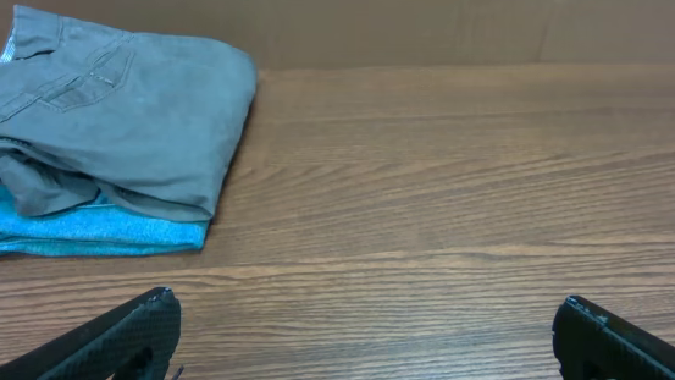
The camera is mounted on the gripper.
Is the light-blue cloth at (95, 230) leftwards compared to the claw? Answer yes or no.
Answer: Yes.
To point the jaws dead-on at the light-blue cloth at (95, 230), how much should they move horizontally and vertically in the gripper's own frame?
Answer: Left 20.1cm, down 9.4cm.
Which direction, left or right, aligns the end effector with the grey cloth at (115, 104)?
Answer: Left.
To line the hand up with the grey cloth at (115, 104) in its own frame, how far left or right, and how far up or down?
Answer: Left 21.6cm, down 2.4cm.
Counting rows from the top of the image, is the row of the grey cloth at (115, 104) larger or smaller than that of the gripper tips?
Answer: Smaller.
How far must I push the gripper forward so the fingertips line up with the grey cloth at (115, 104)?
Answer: Approximately 25.3cm.
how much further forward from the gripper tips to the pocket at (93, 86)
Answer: Approximately 26.7cm.
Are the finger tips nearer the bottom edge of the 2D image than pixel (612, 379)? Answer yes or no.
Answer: No.
